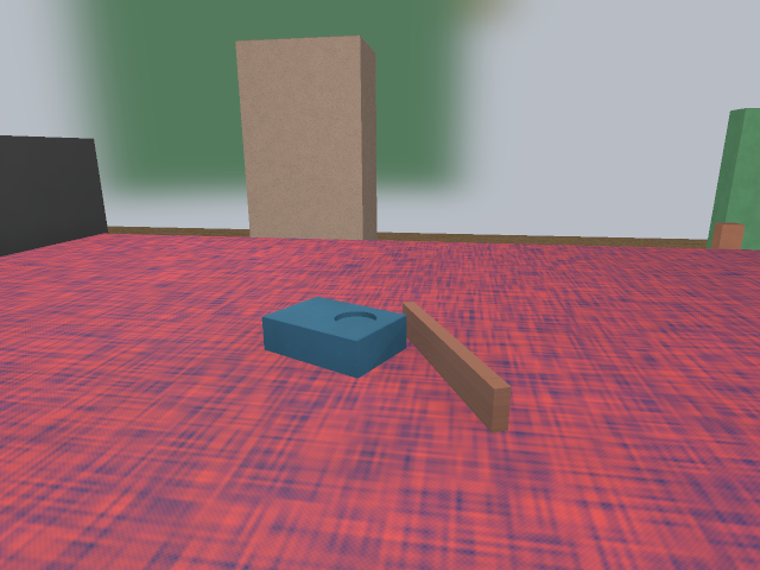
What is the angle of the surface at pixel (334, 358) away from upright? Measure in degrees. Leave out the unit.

0

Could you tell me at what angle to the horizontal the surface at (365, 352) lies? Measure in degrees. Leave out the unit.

90

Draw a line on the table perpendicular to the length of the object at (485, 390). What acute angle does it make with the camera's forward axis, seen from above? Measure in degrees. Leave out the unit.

75

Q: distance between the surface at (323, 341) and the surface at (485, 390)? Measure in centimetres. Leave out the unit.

11

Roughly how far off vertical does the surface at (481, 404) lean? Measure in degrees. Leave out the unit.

0

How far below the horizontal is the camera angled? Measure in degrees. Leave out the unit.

15

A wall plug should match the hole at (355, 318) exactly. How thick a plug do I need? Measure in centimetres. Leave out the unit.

3

